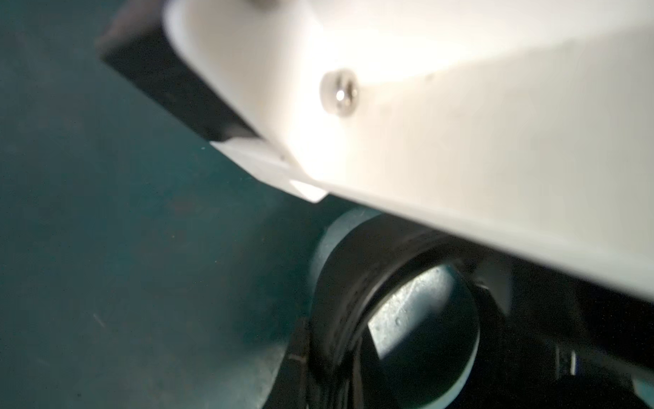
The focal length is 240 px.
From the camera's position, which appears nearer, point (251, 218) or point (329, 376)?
point (329, 376)

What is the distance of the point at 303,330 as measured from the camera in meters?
0.083

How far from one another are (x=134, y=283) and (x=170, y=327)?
0.082ft

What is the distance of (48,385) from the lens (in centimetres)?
9.9

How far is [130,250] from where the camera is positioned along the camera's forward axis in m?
0.106

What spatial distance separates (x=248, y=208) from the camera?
116 mm

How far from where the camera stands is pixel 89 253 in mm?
103

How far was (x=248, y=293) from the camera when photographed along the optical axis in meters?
0.114

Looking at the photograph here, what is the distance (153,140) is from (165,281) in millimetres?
62

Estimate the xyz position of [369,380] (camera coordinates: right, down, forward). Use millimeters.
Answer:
(11, 43, 63)

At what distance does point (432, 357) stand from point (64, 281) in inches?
6.67

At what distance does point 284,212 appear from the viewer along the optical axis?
119 millimetres

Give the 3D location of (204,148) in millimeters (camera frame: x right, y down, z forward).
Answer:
(-59, -25, 113)

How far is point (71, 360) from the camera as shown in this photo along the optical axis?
0.101 m

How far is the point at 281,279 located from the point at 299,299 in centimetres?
1.3

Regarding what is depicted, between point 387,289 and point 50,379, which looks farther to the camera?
point 50,379

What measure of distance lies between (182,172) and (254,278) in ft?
0.191

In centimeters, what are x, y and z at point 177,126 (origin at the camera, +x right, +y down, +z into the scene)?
(-7.1, -3.5, 11.1)

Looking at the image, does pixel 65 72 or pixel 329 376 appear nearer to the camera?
pixel 329 376

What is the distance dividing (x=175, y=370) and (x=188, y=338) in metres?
0.014

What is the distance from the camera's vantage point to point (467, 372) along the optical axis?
115 millimetres
